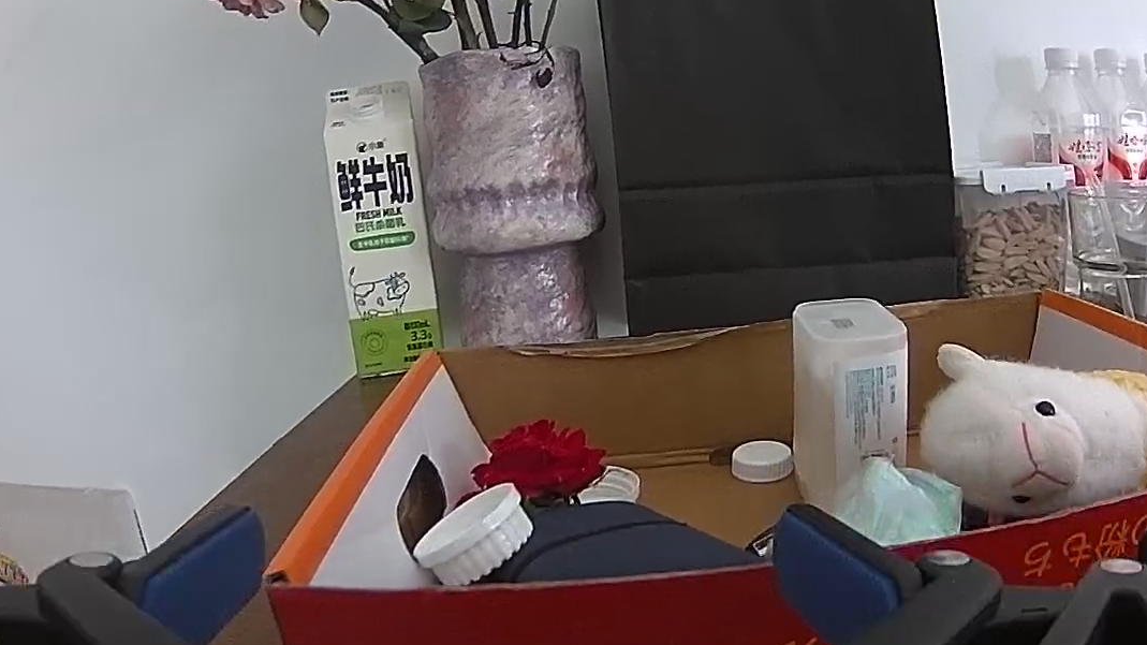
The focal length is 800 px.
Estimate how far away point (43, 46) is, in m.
0.745
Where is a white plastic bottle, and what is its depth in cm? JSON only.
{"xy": [850, 396], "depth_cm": 29.4}
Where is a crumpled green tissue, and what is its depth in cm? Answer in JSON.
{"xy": [898, 503], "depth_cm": 20.5}
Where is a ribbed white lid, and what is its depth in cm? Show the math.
Pixel: (474, 538)
Opposite edges: (431, 573), (519, 503)
Size in pixels = √((519 − 431)² + (573 − 503)²) = 112 px
True size ≈ 3.7 cm
Distance from the camera = focal length × true size / size in pixels = 800 × 3.7 / 112 = 26.4 cm
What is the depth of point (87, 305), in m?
0.797
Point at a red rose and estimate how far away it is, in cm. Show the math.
Pixel: (541, 460)
Opposite edges: (488, 446), (600, 480)
Size in pixels = √((600 − 488)² + (480 − 446)²) = 117 px
True size ≈ 4.6 cm
Distance from the camera = focal length × true size / size in pixels = 800 × 4.6 / 117 = 31.5 cm
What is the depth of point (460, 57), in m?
0.561
